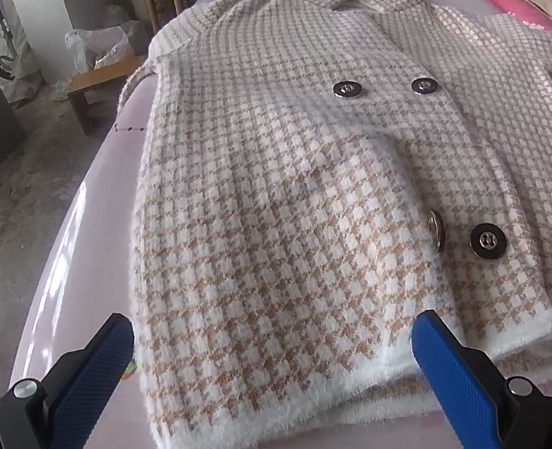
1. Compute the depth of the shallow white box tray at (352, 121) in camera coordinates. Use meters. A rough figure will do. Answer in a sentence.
I can't find the shallow white box tray in this picture.
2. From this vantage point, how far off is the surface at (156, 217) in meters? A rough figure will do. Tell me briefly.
About 0.22m.
